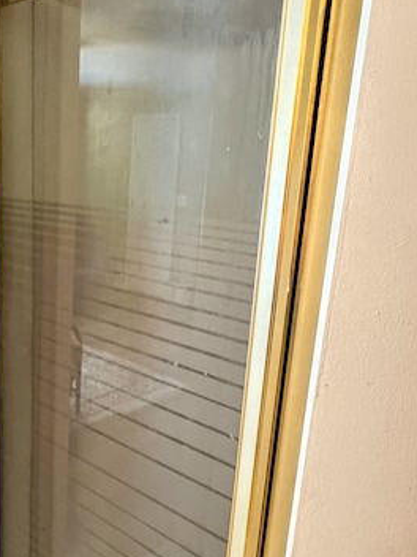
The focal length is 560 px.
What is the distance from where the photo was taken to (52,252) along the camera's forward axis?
1083 mm

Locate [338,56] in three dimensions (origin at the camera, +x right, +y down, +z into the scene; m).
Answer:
(0.14, -0.26, 0.69)

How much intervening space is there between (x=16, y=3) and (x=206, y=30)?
0.45 m

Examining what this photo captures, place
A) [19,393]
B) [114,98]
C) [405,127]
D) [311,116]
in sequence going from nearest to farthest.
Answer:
[405,127]
[311,116]
[114,98]
[19,393]

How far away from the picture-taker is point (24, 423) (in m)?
1.18

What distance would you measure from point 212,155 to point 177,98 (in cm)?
11

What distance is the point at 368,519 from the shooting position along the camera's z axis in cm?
62

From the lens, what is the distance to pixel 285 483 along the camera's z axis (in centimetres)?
78

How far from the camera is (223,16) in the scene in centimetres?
82

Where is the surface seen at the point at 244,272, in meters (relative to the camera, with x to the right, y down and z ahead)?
(0.04, -0.01, 0.82)

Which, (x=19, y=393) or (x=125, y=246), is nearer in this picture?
(x=125, y=246)

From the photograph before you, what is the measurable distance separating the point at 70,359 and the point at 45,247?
0.77 feet

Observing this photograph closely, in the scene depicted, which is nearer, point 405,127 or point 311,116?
point 405,127

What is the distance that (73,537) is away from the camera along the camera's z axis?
114 centimetres

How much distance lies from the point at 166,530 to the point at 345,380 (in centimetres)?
55

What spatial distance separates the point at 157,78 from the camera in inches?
35.4

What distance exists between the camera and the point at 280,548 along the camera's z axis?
2.63ft

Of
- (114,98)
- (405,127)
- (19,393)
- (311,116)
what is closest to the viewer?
(405,127)

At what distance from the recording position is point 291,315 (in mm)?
752

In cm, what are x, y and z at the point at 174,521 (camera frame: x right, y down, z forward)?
(-7, 43, 97)

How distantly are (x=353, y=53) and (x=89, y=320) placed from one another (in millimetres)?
637

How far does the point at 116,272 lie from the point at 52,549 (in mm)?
677

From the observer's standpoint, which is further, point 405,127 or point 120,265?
point 120,265
